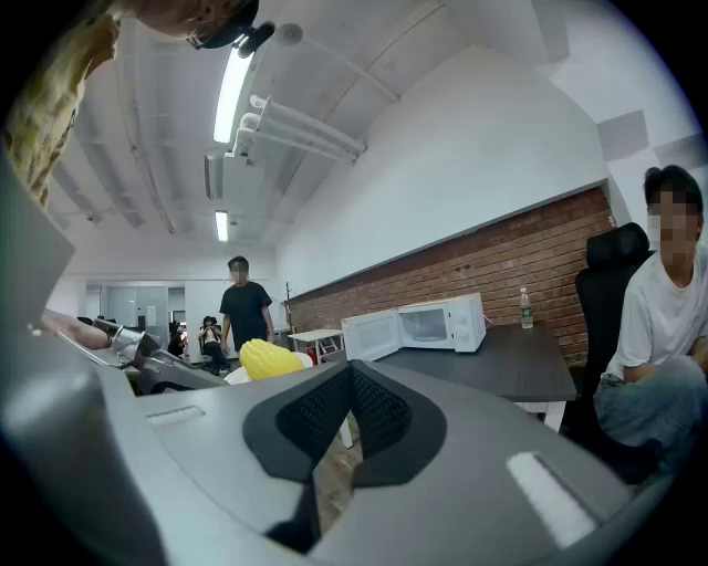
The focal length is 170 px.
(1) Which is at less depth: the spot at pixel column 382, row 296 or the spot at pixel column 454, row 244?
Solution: the spot at pixel column 454, row 244
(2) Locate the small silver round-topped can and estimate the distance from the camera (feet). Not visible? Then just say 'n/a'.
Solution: n/a
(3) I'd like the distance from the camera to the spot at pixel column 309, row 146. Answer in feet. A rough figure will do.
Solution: about 5 feet
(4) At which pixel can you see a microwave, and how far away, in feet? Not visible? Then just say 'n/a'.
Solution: column 427, row 325, 4 feet
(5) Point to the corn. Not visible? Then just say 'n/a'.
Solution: column 270, row 357
